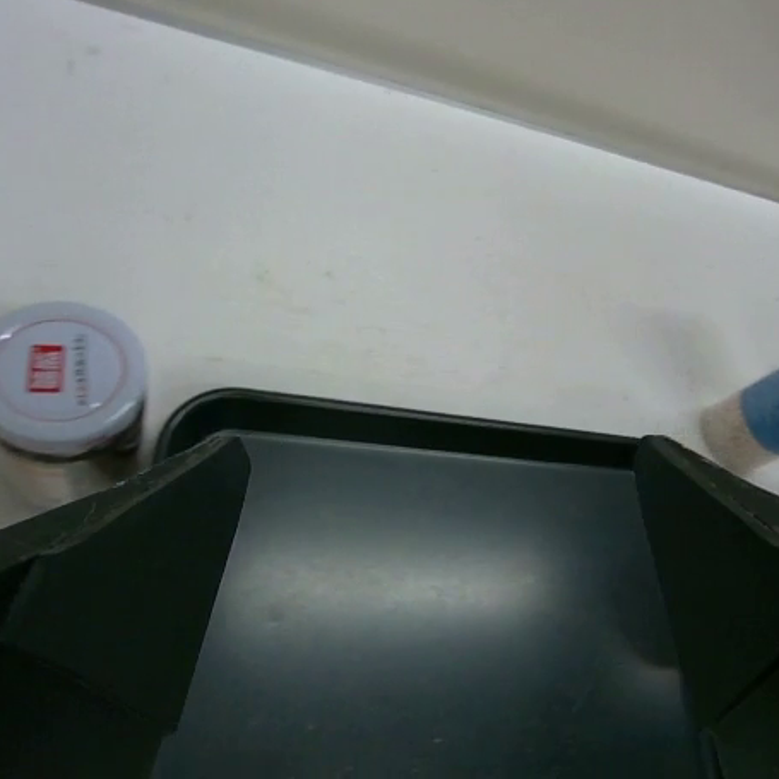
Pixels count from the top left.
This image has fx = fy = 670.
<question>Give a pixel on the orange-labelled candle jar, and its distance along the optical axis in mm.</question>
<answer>no orange-labelled candle jar visible</answer>
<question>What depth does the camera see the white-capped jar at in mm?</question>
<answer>roughly 250 mm</answer>
